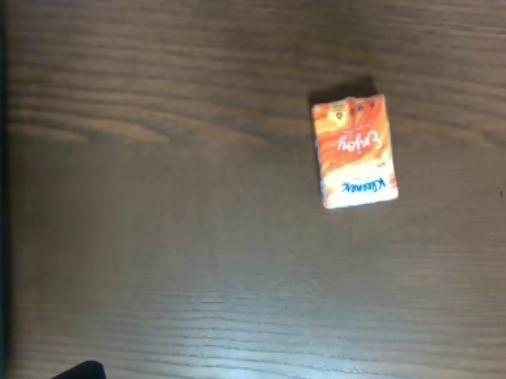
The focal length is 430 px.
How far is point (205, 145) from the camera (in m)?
0.32
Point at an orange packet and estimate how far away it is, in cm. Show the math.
Pixel: (351, 119)
Edge pixels: (347, 98), (361, 203)
Size in the image = sqrt((361 - 347)**2 + (203 - 98)**2) = 106 px
Physical size ~ 7.5 cm
Depth = focal length * physical size / size in the image = 430 * 7.5 / 106 = 30.4 cm
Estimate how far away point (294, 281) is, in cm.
32.5
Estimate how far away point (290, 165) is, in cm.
32.2
